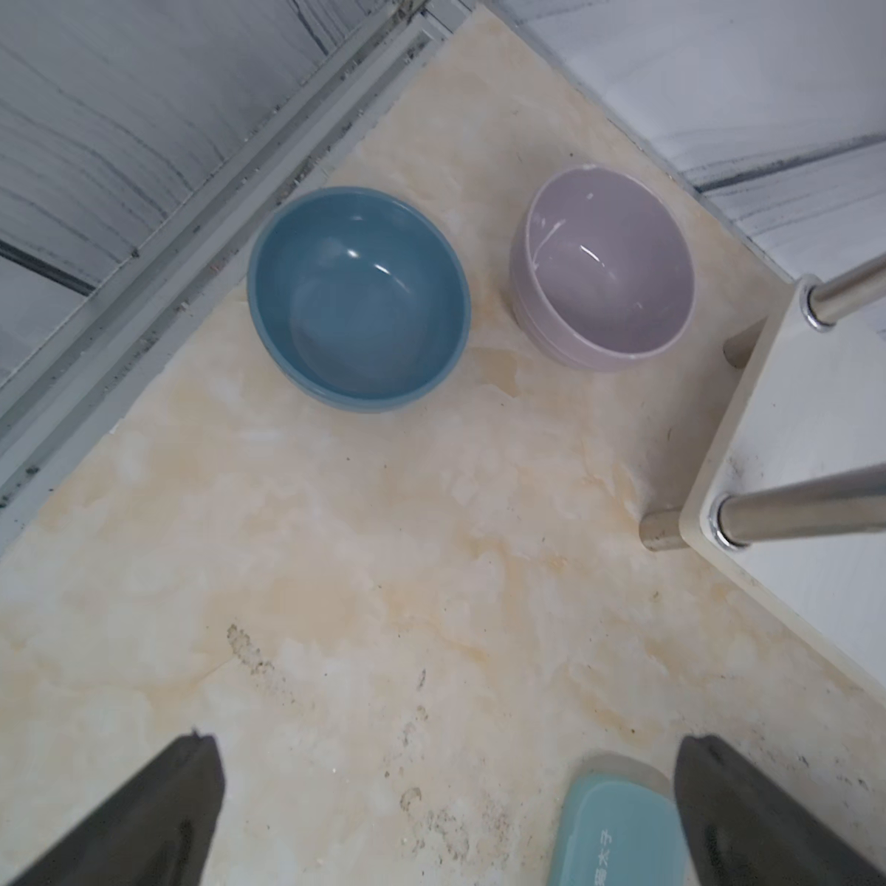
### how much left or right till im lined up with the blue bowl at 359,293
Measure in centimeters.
left: 4.4 centimeters

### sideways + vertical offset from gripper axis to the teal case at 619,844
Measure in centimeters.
right: 10.7 centimeters / down: 22.1 centimeters

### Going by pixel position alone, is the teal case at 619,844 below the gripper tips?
yes

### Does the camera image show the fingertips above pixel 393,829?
yes

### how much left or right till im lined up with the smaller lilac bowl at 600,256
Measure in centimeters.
right: 10.9 centimeters

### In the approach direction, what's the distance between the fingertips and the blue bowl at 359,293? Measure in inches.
9.6 inches

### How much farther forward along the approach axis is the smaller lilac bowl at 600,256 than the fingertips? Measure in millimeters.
284 millimeters

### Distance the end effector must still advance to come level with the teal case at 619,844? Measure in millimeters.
101 millimeters

